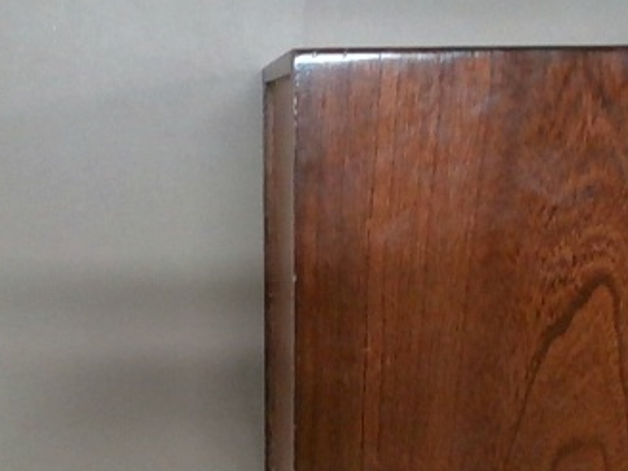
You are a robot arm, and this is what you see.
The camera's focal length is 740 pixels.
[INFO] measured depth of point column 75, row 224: 56 centimetres
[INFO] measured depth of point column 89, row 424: 59 centimetres
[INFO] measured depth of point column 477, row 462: 41 centimetres
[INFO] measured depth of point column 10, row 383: 58 centimetres
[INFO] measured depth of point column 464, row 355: 40 centimetres
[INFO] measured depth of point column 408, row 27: 57 centimetres
